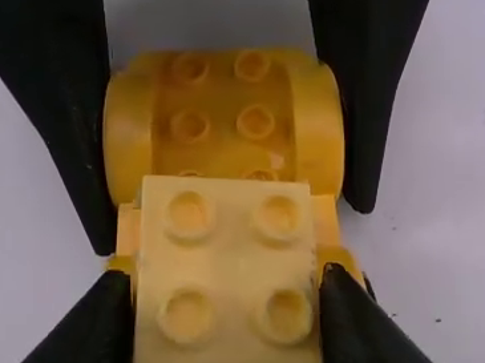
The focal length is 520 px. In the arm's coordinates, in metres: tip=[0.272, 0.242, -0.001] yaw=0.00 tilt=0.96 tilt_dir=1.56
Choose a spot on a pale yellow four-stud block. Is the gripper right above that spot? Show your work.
Pale yellow four-stud block: pixel (234, 241)
Going straight down, the gripper lands at: (223, 298)
Offset right in the image ≈ 0.002 m
Offset up in the image ≈ 0.008 m
Image right, in the arm's axes = (cos(yaw), sin(yaw)) = (cos(0.00), sin(0.00)) = (1.000, 0.000)
Image up, in the arm's axes = (-sin(yaw), cos(yaw)) = (0.000, 1.000)
Move = offset right × image right + offset up × image up = 0.002 × (1.000, 0.000) + 0.008 × (0.000, 1.000) = (0.002, 0.008) m
Target = tip + move = (0.272, 0.242) + (0.002, 0.008) = (0.274, 0.250) m
Length of the move = √(0.002² + 0.008²) = 0.008 m
Lined up (within 0.02 m)? 0.008 < 0.02, so yes
